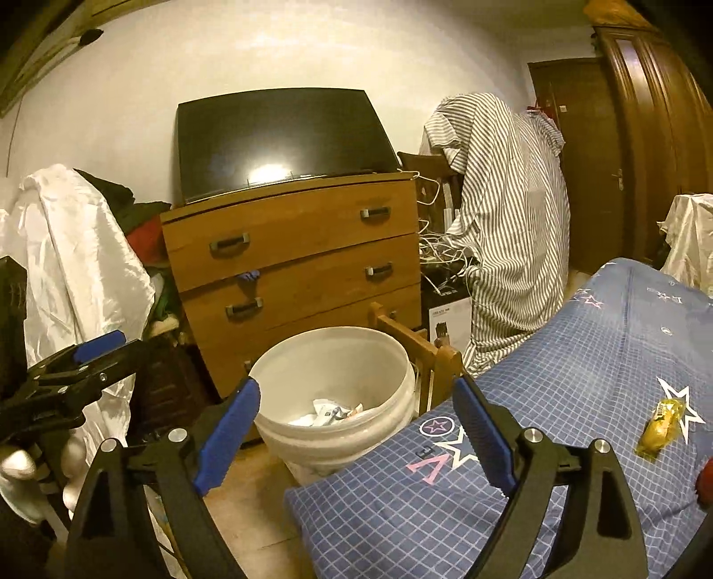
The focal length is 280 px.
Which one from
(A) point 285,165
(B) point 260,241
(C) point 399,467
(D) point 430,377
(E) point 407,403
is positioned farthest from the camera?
(A) point 285,165

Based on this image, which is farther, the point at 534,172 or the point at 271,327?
the point at 534,172

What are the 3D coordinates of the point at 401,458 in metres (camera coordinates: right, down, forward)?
(0.044, 0.145, 0.232)

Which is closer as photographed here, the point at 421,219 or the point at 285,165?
the point at 285,165

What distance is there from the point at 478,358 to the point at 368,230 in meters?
0.694

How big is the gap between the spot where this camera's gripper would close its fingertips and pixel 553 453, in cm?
9.3

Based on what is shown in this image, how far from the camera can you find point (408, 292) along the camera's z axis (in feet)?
2.870

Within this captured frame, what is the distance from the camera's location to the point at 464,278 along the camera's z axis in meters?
0.951

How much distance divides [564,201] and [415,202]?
4.982 ft

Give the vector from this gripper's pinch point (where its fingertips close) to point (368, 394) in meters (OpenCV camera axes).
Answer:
(0.022, 0.111, 0.320)

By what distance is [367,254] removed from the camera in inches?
29.90

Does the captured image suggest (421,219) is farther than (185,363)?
Yes

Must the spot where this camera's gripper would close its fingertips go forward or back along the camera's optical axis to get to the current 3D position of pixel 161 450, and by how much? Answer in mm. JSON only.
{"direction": "back", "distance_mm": 68}

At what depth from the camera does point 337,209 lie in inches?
26.49

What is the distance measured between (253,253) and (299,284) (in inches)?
5.77

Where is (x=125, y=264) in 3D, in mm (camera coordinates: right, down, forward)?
(-540, -101, 475)

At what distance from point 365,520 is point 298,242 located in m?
0.602

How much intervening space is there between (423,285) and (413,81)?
1093 millimetres

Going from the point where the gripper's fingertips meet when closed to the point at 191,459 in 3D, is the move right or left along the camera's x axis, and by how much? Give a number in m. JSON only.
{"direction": "left", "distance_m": 0.051}

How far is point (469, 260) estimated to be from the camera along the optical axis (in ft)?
3.177

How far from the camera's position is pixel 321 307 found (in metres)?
0.747

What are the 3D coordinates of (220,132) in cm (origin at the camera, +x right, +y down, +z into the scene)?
(-43.6, -56.5, 67.9)

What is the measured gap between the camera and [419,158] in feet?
3.603

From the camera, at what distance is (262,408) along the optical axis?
358 mm

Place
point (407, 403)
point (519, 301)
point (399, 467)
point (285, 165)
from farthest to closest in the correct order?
point (519, 301), point (285, 165), point (407, 403), point (399, 467)

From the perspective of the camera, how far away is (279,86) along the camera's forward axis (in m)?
0.783

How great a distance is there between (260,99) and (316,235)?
0.619 m
